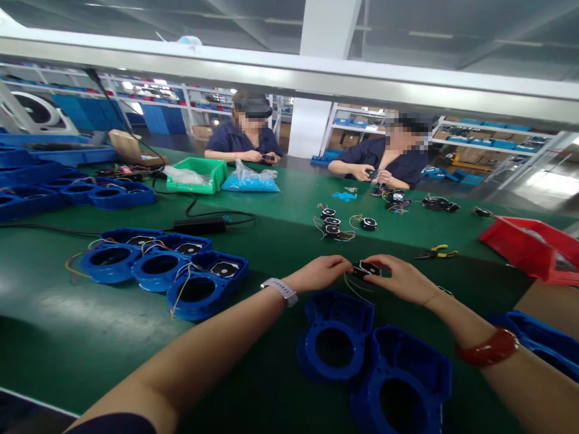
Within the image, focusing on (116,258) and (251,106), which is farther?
(251,106)

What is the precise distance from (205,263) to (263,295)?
0.581ft

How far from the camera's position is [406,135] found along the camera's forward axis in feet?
3.309

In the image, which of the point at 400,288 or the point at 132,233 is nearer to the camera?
the point at 400,288

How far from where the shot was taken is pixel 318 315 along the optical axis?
288 millimetres

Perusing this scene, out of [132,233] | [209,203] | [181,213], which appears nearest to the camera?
[132,233]

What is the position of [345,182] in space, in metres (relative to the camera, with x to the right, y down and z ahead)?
(0.335, -0.268, 1.100)

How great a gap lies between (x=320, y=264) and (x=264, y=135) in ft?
3.887

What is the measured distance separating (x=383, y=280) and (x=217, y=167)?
0.734 m

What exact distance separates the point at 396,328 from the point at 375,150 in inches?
40.75

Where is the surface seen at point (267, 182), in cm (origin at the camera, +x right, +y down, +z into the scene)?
(-9.1, -19.3, 80.9)

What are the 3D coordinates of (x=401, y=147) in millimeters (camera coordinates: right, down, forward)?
(603, -498, 976)

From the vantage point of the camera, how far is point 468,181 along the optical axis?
13.598ft

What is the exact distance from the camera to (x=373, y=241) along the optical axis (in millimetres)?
558

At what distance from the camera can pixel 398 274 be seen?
0.965 ft

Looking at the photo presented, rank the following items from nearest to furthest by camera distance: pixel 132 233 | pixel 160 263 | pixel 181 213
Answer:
pixel 160 263 < pixel 132 233 < pixel 181 213

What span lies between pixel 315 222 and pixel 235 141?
0.901 m

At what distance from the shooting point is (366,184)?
3.581 ft

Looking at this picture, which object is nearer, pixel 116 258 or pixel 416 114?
pixel 116 258

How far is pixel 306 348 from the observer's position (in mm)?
249

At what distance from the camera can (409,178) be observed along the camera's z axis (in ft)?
3.315

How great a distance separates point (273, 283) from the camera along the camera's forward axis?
283 millimetres

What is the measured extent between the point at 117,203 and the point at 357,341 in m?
0.732
